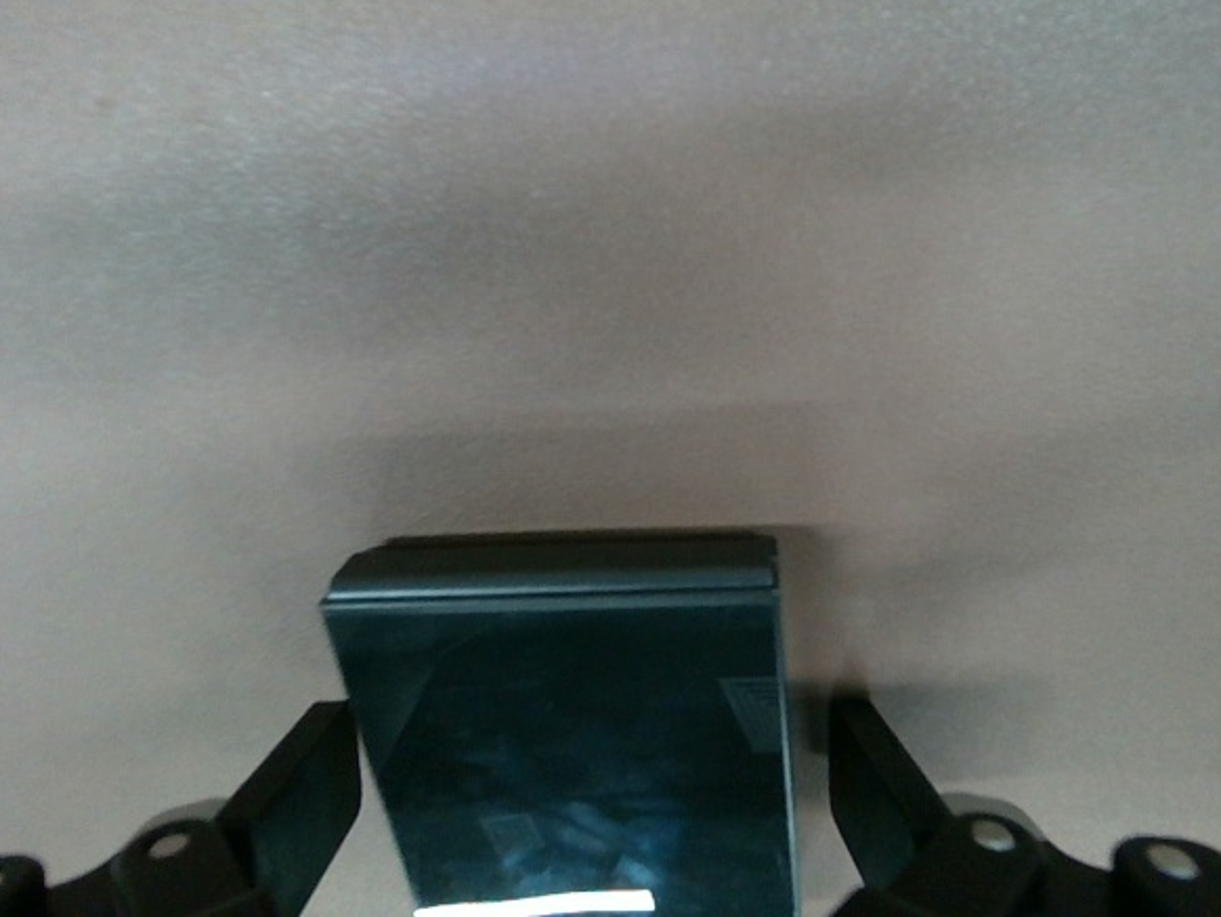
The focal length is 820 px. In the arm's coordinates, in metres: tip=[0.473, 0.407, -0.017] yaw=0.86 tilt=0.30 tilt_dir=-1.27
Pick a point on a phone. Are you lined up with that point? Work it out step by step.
Phone: pixel (575, 729)
Spot straight below the gripper: (597, 712)
Gap right in the image ≈ 0.003 m
Gap up in the image ≈ 0.022 m (as if seen from straight overhead; perspective puts the point's pixel below the landing spot)
Image right, in the arm's axes = (cos(yaw), sin(yaw)) = (cos(0.86), sin(0.86)) = (0.652, 0.758)
Image up, in the arm's axes = (-sin(yaw), cos(yaw)) = (-0.758, 0.652)
Move = gap right × image right + gap up × image up = 0.003 × (0.652, 0.758) + 0.022 × (-0.758, 0.652) = (-0.015, 0.017) m
Goal = tip + move = (0.473, 0.407) + (-0.015, 0.017) = (0.458, 0.424) m
Distance to move = √((-0.015)² + 0.017²) = 0.023 m
Lined up (within 0.02 m)? 0.023 ≥ 0.02, so no
